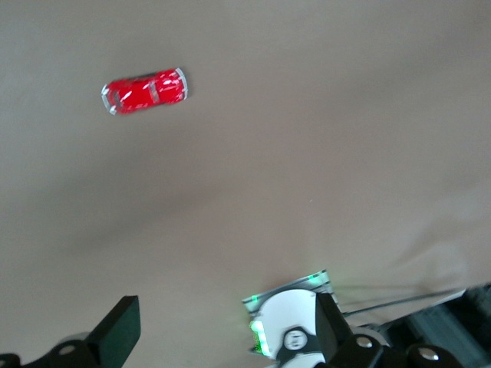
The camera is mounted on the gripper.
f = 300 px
Estimate the physical length of the red beetle toy located at (128, 95) from the picture. Give it in m.
Answer: Roughly 0.114 m.
What does the red beetle toy located at (128, 95) measure across? Give it in m.
Answer: Roughly 0.041 m.
